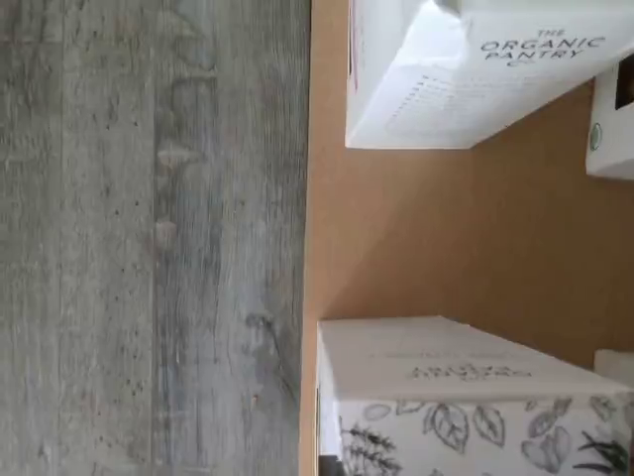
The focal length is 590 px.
- Determine whether point (316, 334) is positioned farther from the camera than point (47, 398).
- No.
- What's the distance from my viewpoint to point (226, 269)?
- Around 373 mm.
- i need the depth for point (186, 394)
- Around 371 mm.
- Point (284, 410) is how far from the camera?
- Around 376 mm.
- Is point (430, 60) in excess of 70 mm from the lens?
- Yes.
- Looking at this photo, what's the depth of point (114, 235)?
- Around 367 mm.
